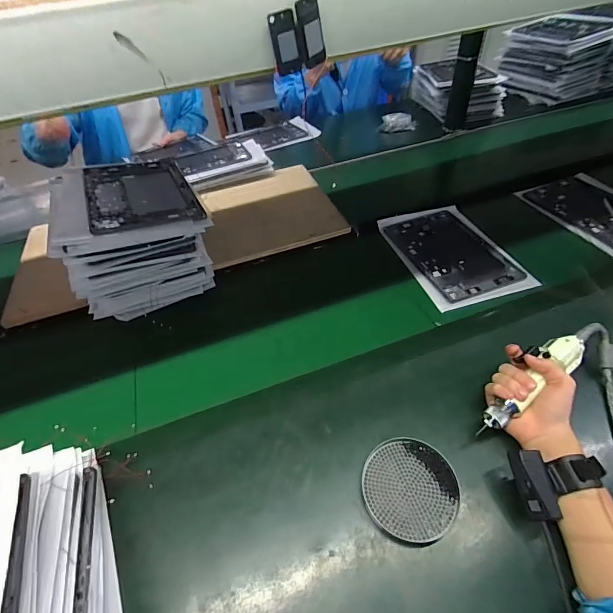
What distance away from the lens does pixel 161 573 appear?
399 millimetres

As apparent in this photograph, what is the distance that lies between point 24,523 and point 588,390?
71.6 centimetres

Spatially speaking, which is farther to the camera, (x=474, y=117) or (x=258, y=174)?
(x=474, y=117)

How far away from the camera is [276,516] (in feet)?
1.422

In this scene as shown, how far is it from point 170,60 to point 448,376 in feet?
1.709

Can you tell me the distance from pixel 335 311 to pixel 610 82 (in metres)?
1.187

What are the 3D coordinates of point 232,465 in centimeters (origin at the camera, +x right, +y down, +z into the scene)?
(-9.7, 20.9, 47.1)

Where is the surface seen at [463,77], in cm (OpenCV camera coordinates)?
(41.9, -61.2, 95.9)

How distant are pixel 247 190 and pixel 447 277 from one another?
1.733 feet

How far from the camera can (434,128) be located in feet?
3.602

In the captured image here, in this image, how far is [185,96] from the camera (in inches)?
52.89

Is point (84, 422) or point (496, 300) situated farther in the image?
point (496, 300)

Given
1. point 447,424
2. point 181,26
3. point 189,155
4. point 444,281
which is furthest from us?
point 189,155

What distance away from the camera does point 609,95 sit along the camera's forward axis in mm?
1133

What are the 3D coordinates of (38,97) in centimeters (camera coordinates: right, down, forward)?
(-17.1, -13.3, 22.8)

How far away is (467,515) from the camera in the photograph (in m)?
0.426

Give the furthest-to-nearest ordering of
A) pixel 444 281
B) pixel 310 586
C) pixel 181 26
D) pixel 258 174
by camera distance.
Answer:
1. pixel 258 174
2. pixel 444 281
3. pixel 310 586
4. pixel 181 26

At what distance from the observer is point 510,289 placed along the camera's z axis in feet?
2.059

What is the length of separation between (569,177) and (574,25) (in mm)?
607

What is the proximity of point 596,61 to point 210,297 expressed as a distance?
1275mm

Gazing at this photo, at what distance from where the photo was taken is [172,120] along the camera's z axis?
131.0cm

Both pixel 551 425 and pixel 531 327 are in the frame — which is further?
pixel 531 327

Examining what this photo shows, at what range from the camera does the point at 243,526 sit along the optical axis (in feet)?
1.403
